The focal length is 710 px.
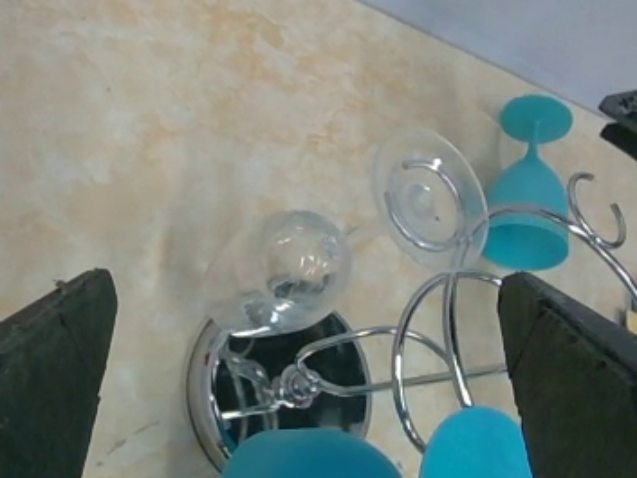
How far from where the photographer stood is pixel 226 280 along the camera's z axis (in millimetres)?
402

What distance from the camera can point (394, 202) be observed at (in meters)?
0.308

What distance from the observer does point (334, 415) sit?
1.714 ft

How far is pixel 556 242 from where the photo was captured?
669 millimetres

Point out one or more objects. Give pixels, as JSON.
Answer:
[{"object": "clear glass", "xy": [298, 262]}]

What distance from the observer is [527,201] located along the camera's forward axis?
0.657 m

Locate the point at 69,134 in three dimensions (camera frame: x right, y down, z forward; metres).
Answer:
(-0.172, -0.073, 0.480)

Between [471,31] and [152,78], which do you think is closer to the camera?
[152,78]

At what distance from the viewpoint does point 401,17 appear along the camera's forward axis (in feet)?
2.386

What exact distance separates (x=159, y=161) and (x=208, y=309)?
11.9 cm

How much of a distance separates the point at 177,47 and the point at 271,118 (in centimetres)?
9.6

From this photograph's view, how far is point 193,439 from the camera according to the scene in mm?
472

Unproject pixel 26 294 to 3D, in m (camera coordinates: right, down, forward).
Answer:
(-0.181, 0.034, 0.434)

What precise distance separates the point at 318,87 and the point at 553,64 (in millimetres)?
356

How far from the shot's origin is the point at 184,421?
0.472 m

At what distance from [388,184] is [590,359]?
21.1 centimetres

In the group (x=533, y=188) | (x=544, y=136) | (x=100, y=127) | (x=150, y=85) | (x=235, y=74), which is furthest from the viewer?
(x=544, y=136)

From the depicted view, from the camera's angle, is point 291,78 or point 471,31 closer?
point 291,78
